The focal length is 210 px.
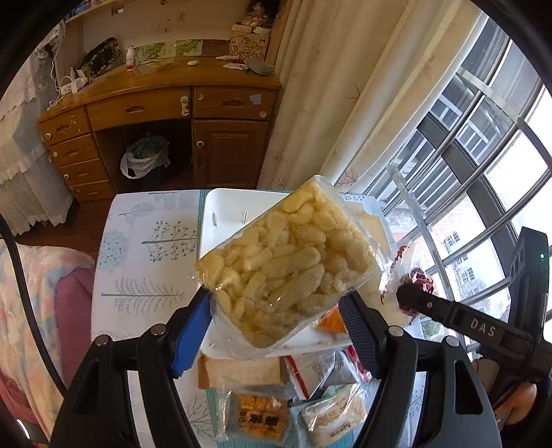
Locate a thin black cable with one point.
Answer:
(21, 276)

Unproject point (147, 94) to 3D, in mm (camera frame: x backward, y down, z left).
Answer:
(-576, -541, 494)

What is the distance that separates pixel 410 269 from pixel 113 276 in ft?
1.431

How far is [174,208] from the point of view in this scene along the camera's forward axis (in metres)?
0.390

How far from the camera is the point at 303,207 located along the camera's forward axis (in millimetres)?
105

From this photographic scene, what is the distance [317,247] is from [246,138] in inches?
36.20

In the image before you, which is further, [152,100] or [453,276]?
[152,100]

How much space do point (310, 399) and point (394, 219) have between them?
5.150ft

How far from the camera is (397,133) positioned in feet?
1.043

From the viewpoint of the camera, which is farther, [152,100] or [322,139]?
[152,100]

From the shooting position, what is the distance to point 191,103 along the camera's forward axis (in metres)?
0.678

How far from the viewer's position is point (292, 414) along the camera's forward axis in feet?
0.672

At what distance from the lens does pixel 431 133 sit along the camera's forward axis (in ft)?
1.319

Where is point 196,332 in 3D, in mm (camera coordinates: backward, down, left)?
(-86, 45, 36)

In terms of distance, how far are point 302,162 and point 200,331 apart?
482mm

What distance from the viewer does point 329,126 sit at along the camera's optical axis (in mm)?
400

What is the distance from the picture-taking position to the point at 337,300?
0.096 metres
